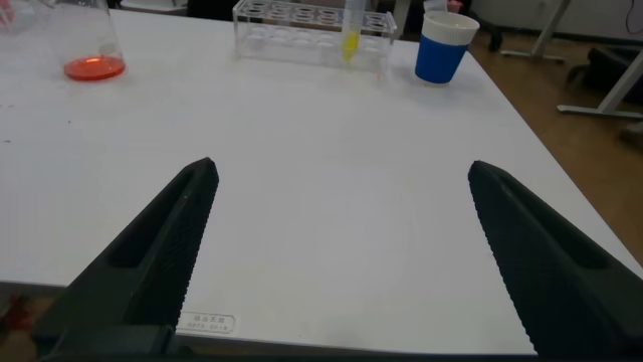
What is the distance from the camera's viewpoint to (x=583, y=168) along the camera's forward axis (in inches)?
64.18

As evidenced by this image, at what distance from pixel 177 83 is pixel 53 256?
0.277m

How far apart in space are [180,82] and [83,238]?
0.864 ft

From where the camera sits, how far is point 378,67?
20.73 inches

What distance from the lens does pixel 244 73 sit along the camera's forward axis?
47.8cm

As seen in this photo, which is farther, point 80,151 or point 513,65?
point 513,65

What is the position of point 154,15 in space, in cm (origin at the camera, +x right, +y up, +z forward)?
(-31.1, 31.8, 61.0)

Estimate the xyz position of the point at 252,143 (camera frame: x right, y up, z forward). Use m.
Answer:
(-0.073, 0.045, 0.361)

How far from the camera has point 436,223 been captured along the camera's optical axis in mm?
300

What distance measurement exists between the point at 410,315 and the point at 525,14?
3.865 m

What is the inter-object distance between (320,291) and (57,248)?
7.94 inches

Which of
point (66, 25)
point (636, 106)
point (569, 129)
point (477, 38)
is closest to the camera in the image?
point (66, 25)

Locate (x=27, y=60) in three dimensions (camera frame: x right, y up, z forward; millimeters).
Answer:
(-403, 170, 446)

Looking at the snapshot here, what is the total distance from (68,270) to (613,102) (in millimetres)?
2677

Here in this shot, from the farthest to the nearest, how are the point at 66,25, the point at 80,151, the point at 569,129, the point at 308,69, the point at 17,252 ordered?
the point at 569,129
the point at 308,69
the point at 66,25
the point at 80,151
the point at 17,252

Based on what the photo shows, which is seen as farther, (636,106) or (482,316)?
(636,106)

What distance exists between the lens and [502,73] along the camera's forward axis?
240.3cm

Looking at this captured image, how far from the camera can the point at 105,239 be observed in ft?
0.831

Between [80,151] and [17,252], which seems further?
[80,151]

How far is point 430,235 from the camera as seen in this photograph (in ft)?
0.947

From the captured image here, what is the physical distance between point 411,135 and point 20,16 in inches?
24.94

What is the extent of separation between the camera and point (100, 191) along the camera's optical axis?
0.290 meters

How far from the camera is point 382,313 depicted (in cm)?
23.3
